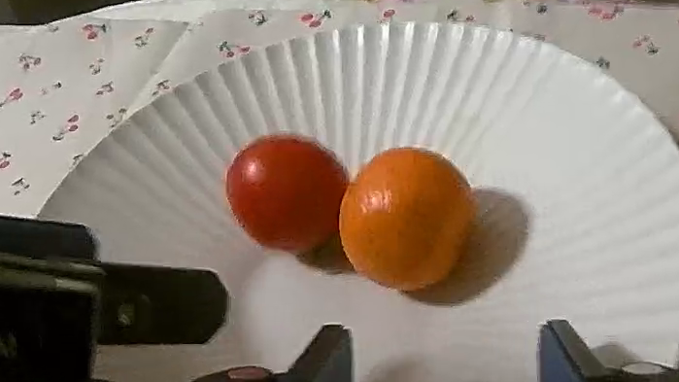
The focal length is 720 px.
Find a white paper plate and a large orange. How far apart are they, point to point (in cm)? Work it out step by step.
White paper plate: pixel (588, 230), depth ~ 20.3 cm
Large orange: pixel (404, 221), depth ~ 19.5 cm
Difference in the image plane ~ 5.2 cm
Depth difference = 20.3 - 19.5 = 0.8 cm
Distance = sqrt(difference in the image plane**2 + depth difference**2) = sqrt(5.2**2 + 0.8**2) = 5.3 cm
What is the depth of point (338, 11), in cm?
37.1
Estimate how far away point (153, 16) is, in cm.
40.6
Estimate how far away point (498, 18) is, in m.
0.344
